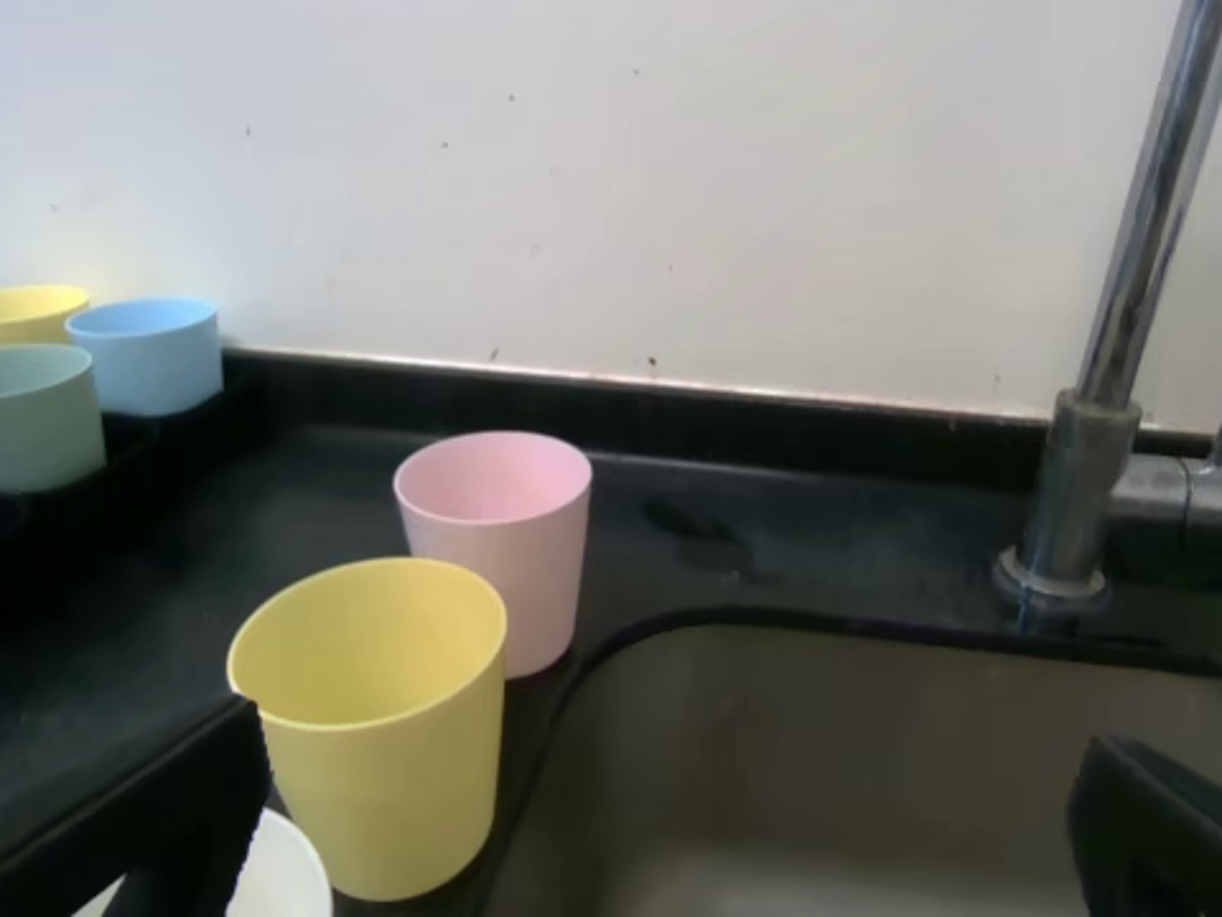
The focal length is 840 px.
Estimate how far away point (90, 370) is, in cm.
40.9
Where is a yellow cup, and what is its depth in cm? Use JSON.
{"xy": [362, 663], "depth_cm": 27.3}
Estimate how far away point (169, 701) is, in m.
0.330
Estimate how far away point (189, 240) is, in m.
0.518
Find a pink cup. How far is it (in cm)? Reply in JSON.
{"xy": [495, 487], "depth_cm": 35.8}
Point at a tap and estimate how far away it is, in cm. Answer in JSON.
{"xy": [1098, 485], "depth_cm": 37.6}
